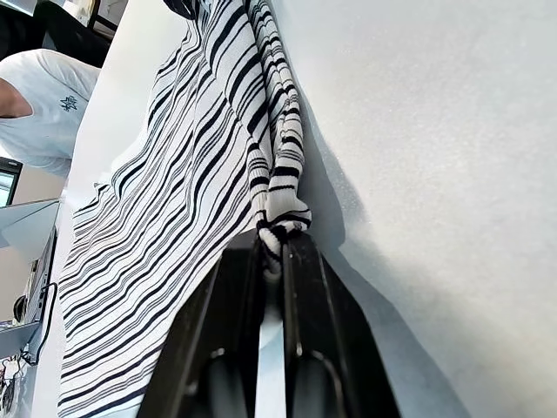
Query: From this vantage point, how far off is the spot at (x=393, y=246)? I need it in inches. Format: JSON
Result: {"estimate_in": 3.3}
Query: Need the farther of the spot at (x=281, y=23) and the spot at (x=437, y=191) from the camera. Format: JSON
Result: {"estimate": "spot at (x=281, y=23)"}
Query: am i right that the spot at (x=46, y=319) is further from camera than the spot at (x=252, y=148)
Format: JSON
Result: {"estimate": true}
